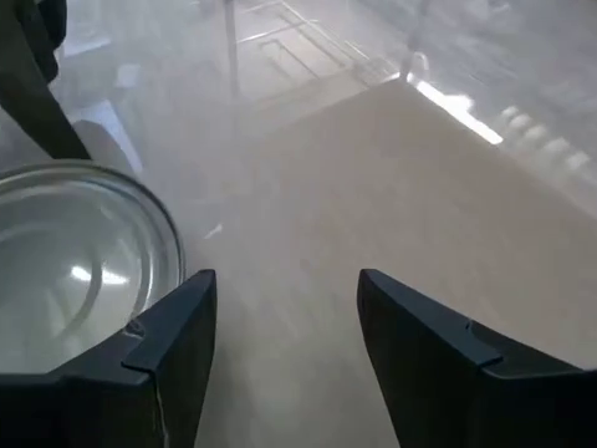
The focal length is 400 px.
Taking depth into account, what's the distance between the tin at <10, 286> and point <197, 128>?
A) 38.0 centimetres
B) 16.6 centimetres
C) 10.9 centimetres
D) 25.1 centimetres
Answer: C
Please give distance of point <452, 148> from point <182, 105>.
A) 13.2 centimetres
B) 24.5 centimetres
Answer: A
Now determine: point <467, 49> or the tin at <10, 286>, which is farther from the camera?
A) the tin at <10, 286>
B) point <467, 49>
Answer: B
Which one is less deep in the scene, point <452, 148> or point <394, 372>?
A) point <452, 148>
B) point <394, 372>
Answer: B
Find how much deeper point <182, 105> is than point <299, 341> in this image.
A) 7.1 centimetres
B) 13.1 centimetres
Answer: A
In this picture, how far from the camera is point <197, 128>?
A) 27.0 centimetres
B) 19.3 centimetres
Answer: B
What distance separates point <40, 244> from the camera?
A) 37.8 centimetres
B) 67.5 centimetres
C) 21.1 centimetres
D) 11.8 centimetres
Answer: D
